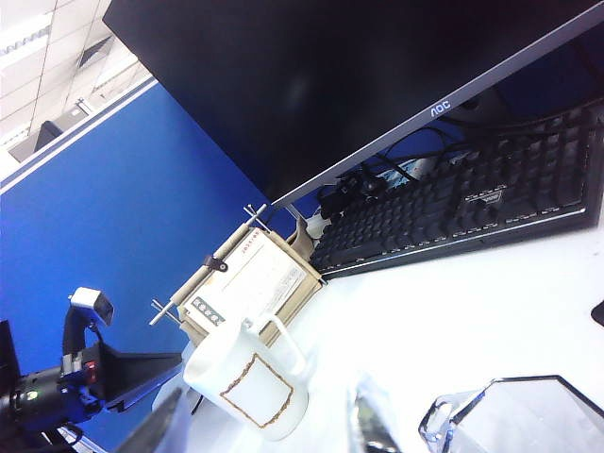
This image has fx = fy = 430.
How do pixel (158, 136) and pixel (443, 142) compare, which is closer to the camera? Reply in plain English.
Answer: It looks like pixel (443, 142) is nearer.
How do pixel (276, 22) and pixel (132, 209) compare, which is closer to the camera? Reply in plain English.
Answer: It looks like pixel (276, 22) is nearer.
